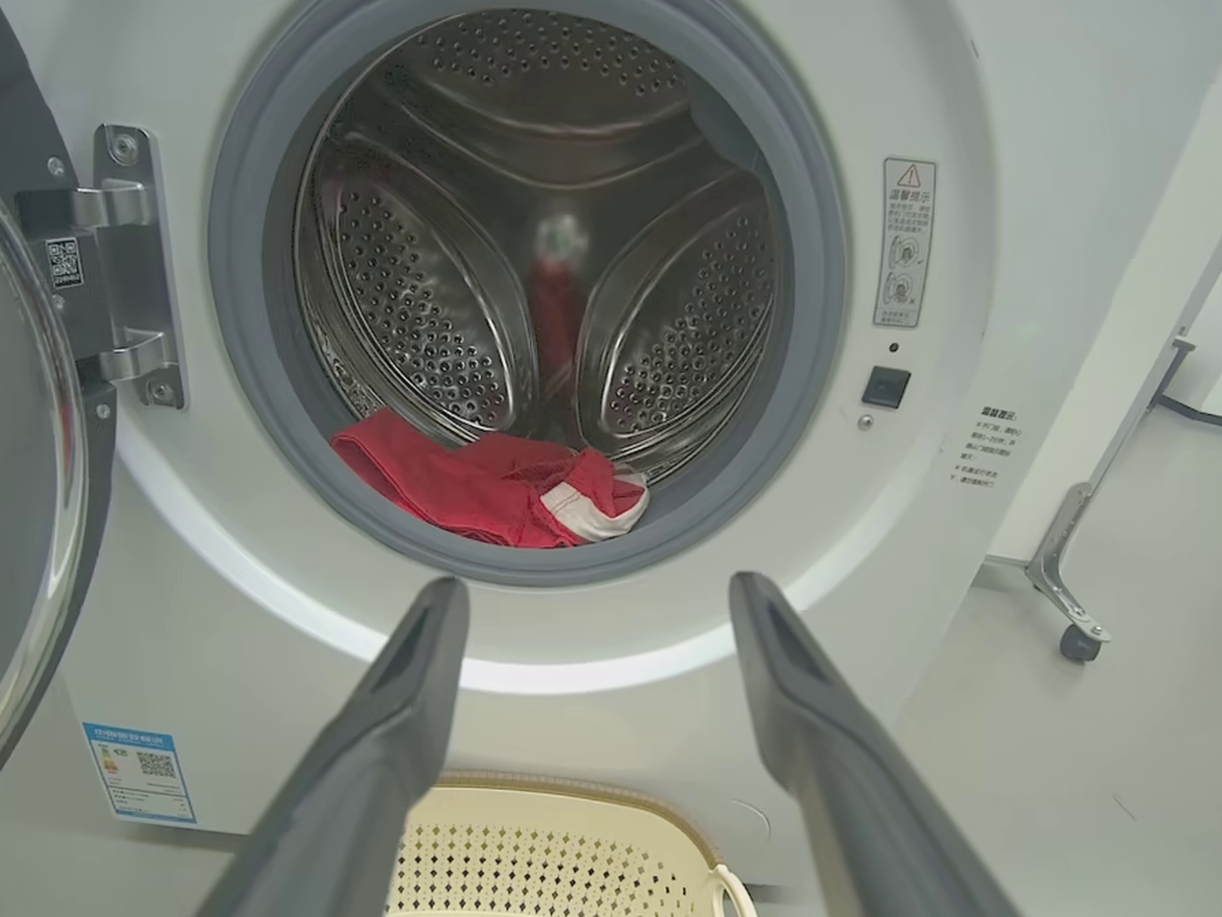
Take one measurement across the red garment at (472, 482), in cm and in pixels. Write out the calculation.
Physical size ≈ 17.8 cm
Edge pixels: (341, 457), (638, 515)
Size in pixels = √((638 - 341)² + (515 - 457)²) = 303 px
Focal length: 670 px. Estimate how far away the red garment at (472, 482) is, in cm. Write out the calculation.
Distance = focal length × physical size / size in pixels = 670 × 17.8 / 303 = 39.4 cm
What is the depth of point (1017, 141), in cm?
28.8
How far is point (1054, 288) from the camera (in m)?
0.315
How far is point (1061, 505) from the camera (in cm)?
104.0
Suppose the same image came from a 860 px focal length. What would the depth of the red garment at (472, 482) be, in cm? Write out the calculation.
Distance = focal length × physical size / size in pixels = 860 × 17.8 / 303 = 50.5 cm
